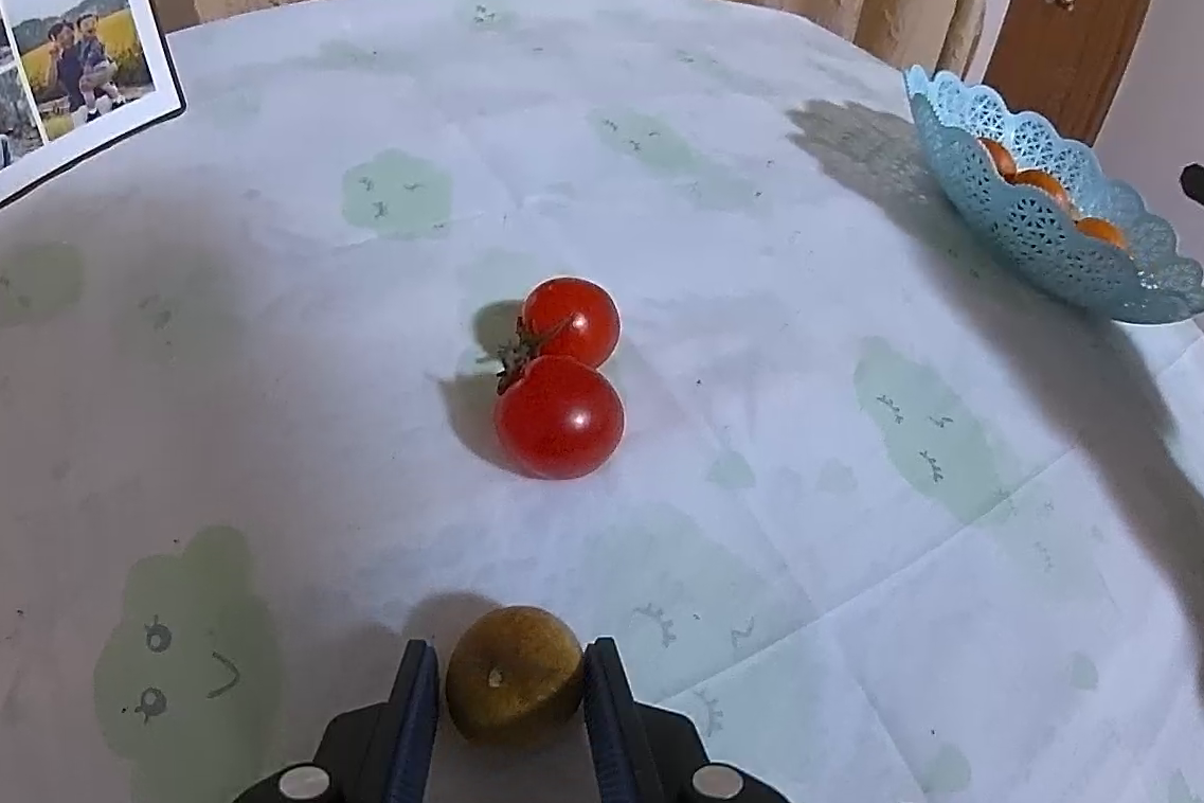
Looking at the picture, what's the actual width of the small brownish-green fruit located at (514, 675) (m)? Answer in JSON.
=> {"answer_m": 0.024}
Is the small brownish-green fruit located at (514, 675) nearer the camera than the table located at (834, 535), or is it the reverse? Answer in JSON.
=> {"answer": "small brownish-green fruit"}
